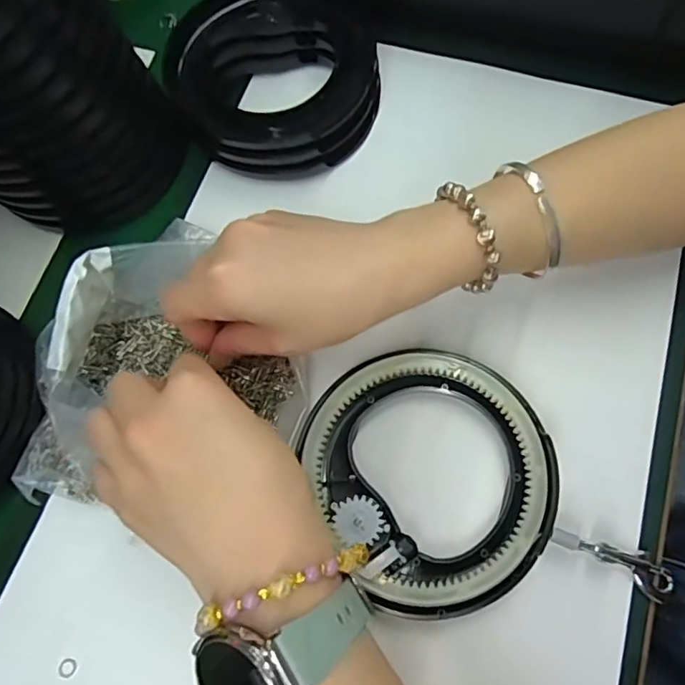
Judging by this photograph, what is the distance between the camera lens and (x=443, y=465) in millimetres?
306

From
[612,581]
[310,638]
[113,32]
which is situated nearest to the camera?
[310,638]

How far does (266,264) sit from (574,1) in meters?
0.290

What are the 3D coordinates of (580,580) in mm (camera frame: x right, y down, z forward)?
(123, 123, 281)

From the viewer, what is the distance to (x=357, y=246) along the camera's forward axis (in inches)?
9.82

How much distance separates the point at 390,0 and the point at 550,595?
408 millimetres

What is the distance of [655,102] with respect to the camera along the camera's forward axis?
36.7 cm

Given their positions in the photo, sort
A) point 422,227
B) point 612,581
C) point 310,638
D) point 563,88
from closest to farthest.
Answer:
point 310,638 < point 422,227 < point 612,581 < point 563,88

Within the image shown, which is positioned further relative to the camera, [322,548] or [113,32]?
[113,32]

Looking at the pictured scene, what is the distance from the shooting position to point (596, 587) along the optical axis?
27.8 cm

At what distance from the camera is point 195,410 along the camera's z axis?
0.224 m

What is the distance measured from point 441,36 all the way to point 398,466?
308 millimetres

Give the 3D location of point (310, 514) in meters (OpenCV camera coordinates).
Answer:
(-0.012, 0.065, 0.212)

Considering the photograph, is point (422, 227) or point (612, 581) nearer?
point (422, 227)

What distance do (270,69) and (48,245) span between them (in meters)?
0.194

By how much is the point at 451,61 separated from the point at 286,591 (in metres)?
0.367

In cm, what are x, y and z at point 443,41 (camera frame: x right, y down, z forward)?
(7.4, -21.8, 39.6)

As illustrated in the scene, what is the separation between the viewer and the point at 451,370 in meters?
0.298

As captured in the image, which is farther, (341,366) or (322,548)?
(341,366)

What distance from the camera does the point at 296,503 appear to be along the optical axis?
0.213 metres

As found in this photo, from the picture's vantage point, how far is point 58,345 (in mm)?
266

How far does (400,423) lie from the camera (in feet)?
1.025

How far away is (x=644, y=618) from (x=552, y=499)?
7.4cm
